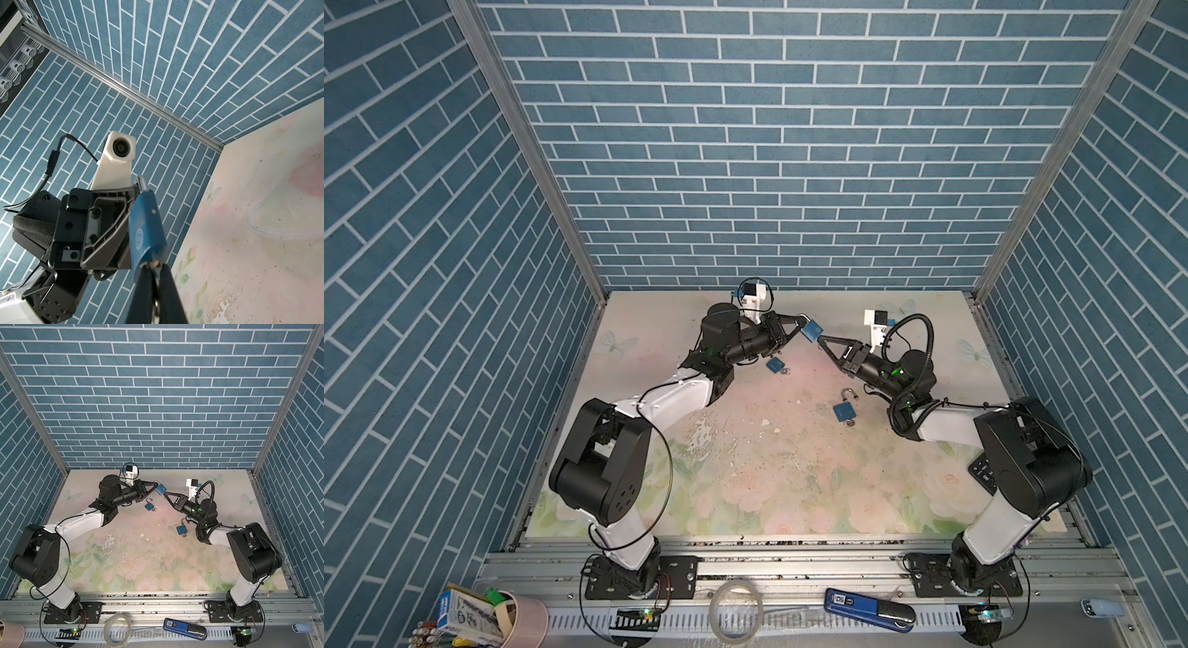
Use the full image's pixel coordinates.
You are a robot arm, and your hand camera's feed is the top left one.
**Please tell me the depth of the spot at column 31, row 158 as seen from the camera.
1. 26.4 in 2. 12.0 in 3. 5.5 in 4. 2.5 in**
1. 26.4 in

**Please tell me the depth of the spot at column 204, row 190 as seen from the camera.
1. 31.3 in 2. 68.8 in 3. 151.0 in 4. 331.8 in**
1. 31.3 in

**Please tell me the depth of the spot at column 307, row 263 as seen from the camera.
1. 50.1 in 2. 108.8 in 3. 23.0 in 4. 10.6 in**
4. 10.6 in

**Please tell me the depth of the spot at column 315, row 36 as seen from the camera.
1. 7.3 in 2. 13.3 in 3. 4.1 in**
2. 13.3 in

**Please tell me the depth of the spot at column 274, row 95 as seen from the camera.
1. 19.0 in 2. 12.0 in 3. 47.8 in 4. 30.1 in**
1. 19.0 in

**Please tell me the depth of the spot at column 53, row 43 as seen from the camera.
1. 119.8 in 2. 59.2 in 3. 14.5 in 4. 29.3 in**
4. 29.3 in

